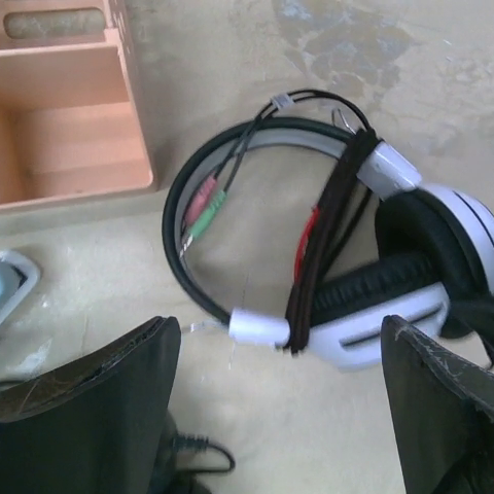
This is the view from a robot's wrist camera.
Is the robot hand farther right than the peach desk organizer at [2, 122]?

yes

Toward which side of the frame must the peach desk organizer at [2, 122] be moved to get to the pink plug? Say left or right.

right

